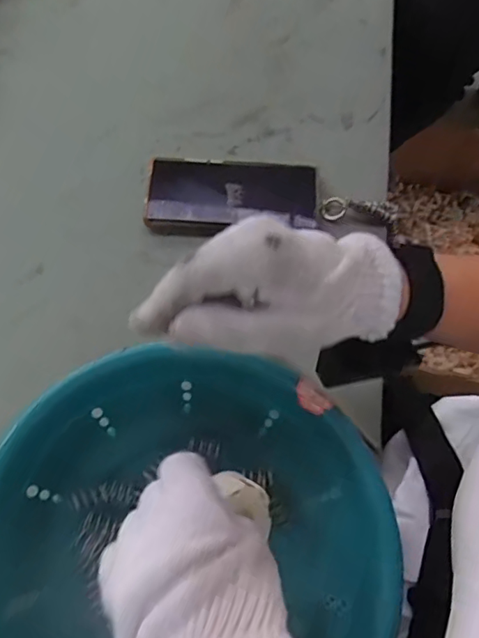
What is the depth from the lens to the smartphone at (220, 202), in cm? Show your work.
Opposite edges: (146, 196), (316, 205)
Physical size across the view: about 17.1 cm
Size in pixels = sqrt((316 - 146)^2 + (205 - 196)^2) = 170 px
Focal length: about 530 px
Distance = focal length * physical size / size in pixels = 530 * 17.1 / 170 = 53.3 cm
